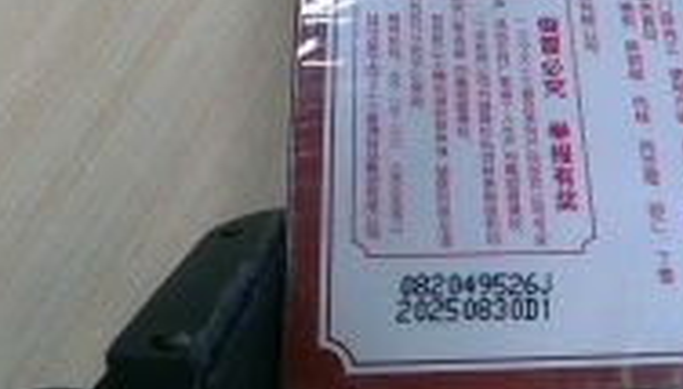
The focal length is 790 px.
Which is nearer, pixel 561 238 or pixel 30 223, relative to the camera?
pixel 561 238

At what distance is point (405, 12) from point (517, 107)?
1.8cm

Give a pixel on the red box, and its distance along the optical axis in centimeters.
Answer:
(517, 52), 8.8 centimeters

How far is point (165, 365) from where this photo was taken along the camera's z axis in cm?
6.6

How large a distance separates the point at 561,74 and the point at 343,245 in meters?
0.031

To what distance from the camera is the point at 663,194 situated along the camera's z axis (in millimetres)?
79

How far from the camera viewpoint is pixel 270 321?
0.267 ft

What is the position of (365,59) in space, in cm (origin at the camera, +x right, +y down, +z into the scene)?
(0.3, -1.5, 8.9)

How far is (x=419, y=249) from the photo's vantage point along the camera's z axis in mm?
79

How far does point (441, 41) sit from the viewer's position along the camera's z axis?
89 millimetres

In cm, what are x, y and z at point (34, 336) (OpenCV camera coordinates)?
(-4.2, 2.0, 11.7)

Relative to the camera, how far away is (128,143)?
12.8 cm

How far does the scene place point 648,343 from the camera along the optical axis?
0.073m

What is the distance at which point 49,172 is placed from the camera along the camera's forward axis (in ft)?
0.418
